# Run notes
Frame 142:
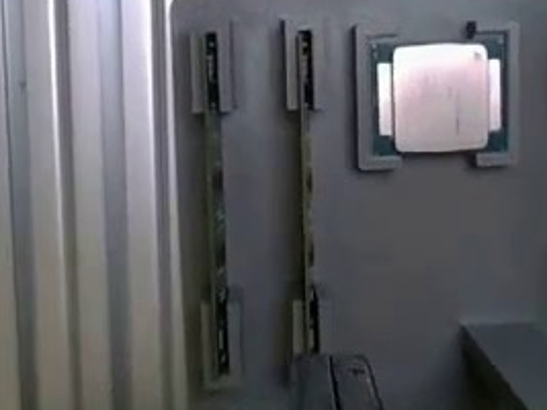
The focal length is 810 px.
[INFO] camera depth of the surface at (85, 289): 343 mm
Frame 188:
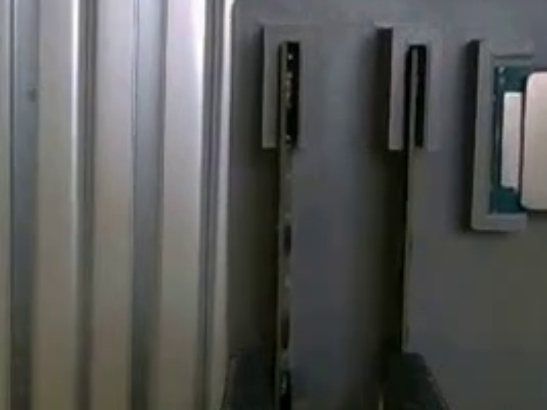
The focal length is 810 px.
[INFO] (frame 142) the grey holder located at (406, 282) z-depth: 339 mm
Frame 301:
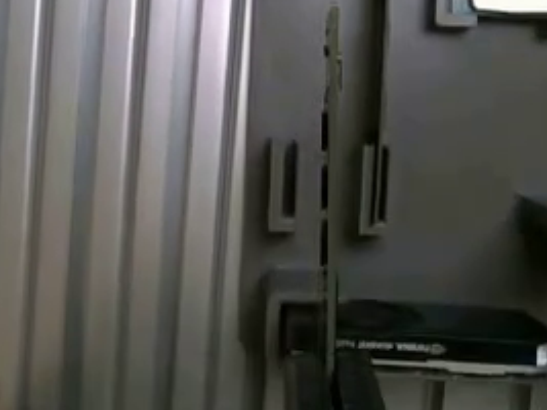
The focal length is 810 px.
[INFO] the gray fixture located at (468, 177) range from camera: 341 mm
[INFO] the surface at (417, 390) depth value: 360 mm
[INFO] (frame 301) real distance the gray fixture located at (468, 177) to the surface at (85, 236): 164 mm
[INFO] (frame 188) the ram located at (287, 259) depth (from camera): 249 mm
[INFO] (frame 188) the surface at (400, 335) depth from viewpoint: 259 mm
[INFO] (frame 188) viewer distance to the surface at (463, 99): 248 mm
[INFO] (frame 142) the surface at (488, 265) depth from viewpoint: 340 mm
